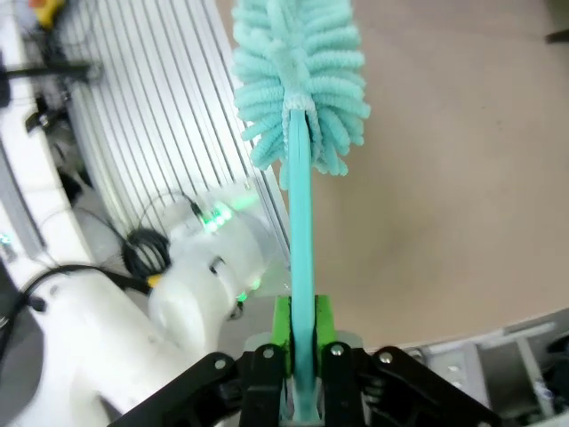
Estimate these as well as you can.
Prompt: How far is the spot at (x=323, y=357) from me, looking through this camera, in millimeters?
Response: Approximately 100 mm.

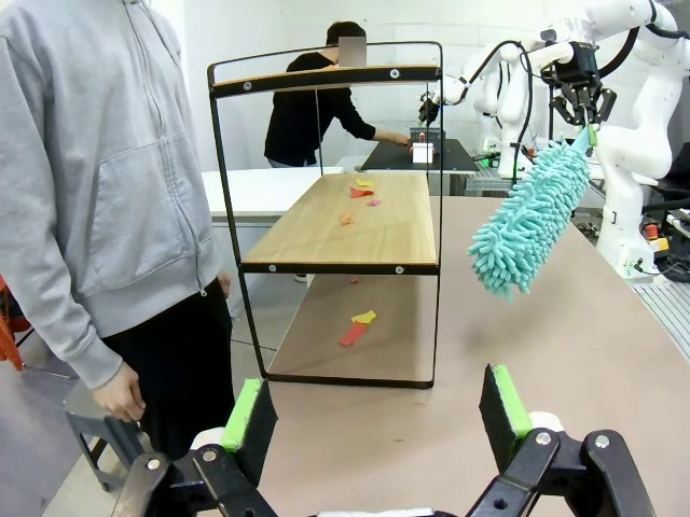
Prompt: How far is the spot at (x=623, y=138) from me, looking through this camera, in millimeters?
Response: Approximately 765 mm.

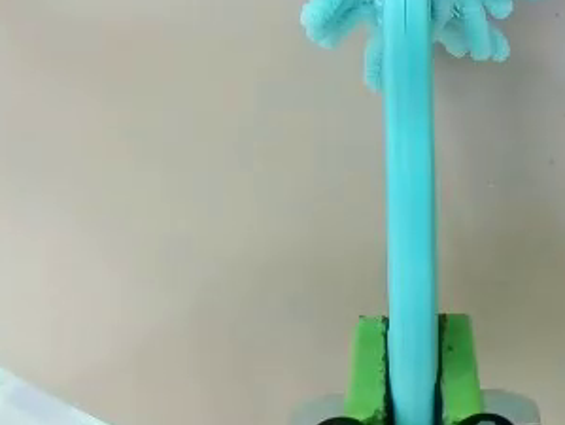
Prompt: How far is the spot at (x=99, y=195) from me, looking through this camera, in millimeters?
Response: Approximately 373 mm.

